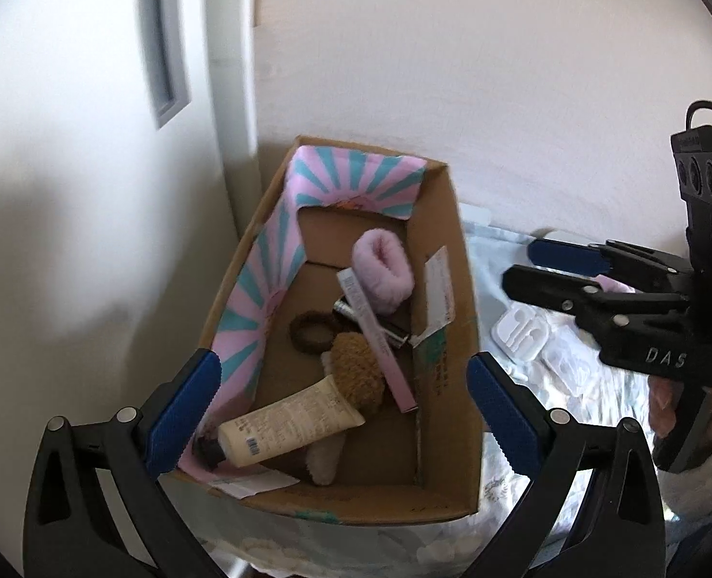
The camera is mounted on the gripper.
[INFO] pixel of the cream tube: (292, 425)
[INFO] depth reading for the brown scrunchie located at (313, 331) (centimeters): 29
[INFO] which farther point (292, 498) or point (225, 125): point (225, 125)
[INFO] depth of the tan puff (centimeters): 22
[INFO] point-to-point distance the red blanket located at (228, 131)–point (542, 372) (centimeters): not visible
